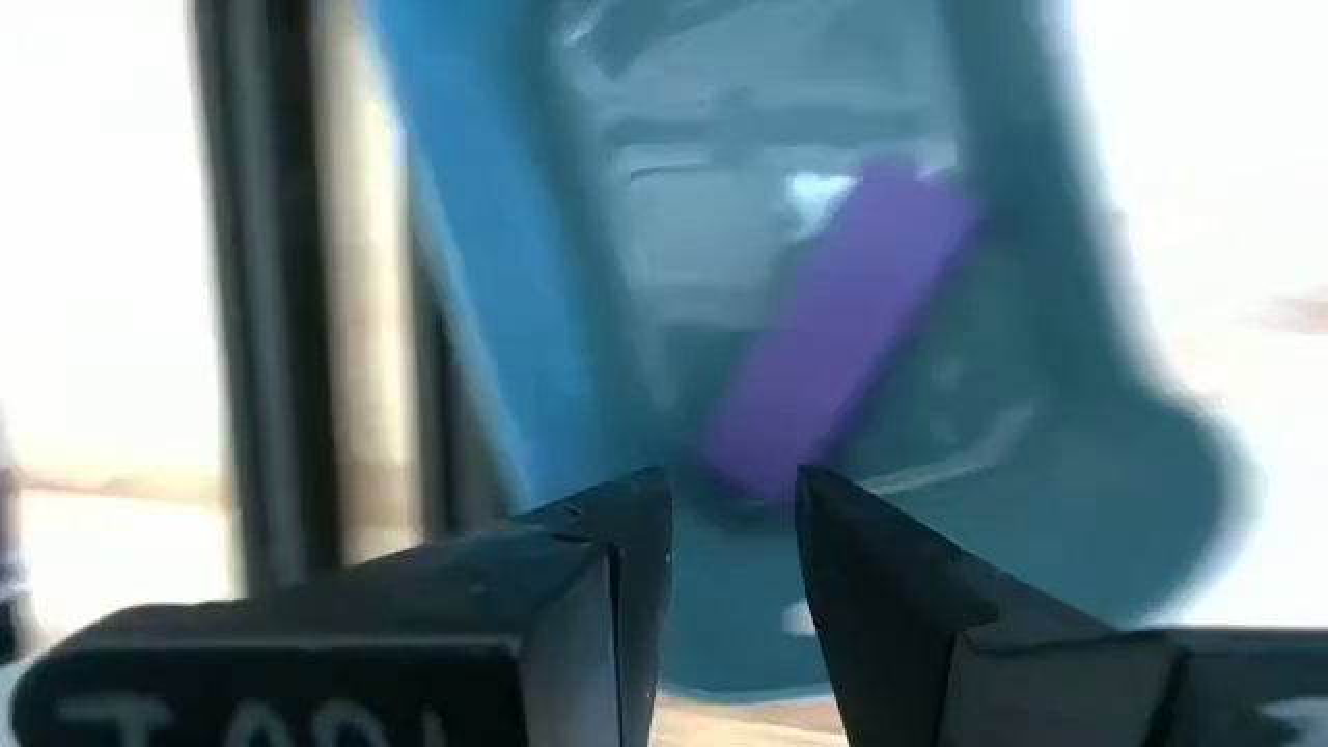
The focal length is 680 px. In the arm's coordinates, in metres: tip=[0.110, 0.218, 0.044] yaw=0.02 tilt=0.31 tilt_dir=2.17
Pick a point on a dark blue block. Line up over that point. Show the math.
Dark blue block: at (835, 330)
Spot straight below the gripper: (748, 452)
Gap right in the image ≈ 0.019 m
Gap up in the image ≈ 0.027 m
Image right, in the arm's axes = (cos(yaw), sin(yaw)) = (cos(0.02), sin(0.02)) = (1.000, 0.020)
Image up, in the arm's axes = (-sin(yaw), cos(yaw)) = (-0.020, 1.000)
Move = gap right · image right + gap up · image up = 0.019 · (1.000, 0.020) + 0.027 · (-0.020, 1.000) = (0.018, 0.027) m
Goal = tip + move = (0.110, 0.218) + (0.018, 0.027) = (0.128, 0.245) m
Distance to move = √(0.018² + 0.027²) = 0.032 m
Lined up before the move (within 0.02 m)? 0.032 ≥ 0.02, so no
